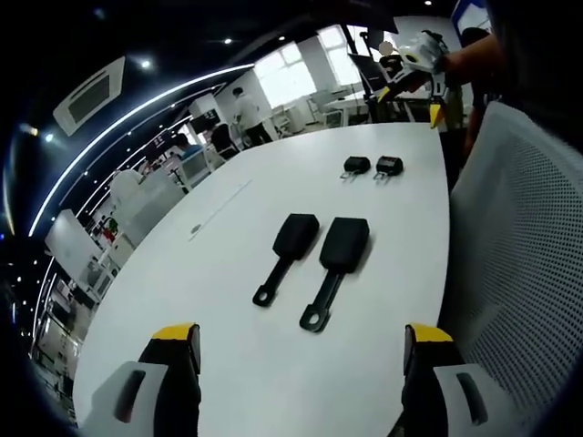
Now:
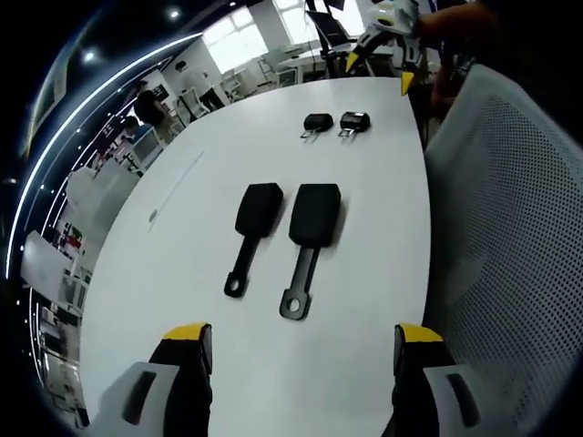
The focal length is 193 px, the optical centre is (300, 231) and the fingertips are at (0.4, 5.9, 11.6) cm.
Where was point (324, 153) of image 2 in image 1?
[360, 192]
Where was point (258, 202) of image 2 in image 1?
[296, 229]
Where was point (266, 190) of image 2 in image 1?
[304, 220]
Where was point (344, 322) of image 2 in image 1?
[358, 338]
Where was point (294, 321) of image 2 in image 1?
[312, 333]
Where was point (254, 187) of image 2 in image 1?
[294, 216]
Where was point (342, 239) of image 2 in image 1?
[366, 267]
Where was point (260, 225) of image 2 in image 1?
[296, 249]
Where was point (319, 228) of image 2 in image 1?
[347, 256]
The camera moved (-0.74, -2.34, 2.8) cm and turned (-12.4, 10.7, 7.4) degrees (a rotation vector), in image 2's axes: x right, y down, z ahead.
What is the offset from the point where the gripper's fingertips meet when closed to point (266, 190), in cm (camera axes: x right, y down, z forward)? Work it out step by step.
In image 1: (304, 220)
Lens distortion: small
With the camera's turn undone = (304, 220) rotated by (12.4, -10.7, -7.4) degrees = (263, 178)
Parallax in y = 178 - 190 = -12 px
Pixels from centre = 178 - 231 = -53 px
Depth = (focal length * move down - pixels from centre * move ahead) / parallax = (193 * (-2.34) - (-53) * 2.8) / (-12) = (-451.62 - (-148.4)) / (-12) = -303.22 / (-12) = 25.3 cm
Right of the camera = (x - centre x) * depth / focal length = (266 - 300) * 25.3 / 193 = -4.5 cm
Down from the camera = (y - centre y) * depth / focal length = (190 - 231) * 25.3 / 193 = -5.4 cm
From the fingertips = (right, down, depth) - fingertips = (-4.5, -5.4, 25.3) - (0.4, 5.9, 11.6) = (-4.9, -11.3, 13.7) cm
Is that point where the fingertips would close? no
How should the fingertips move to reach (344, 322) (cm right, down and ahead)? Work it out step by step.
In image 1: (358, 338)
Lens distortion: too large to triangulate
Depth ≈ 16.7 cm
Right of the camera ≈ 4.3 cm
Down from the camera ≈ 8.7 cm
From the fingertips = (right, down, depth) - fingertips = (4.3, 8.7, 16.7) - (0.4, 5.9, 11.6) = (3.9, 2.8, 5.1) cm
Is that point where the fingertips would close? no
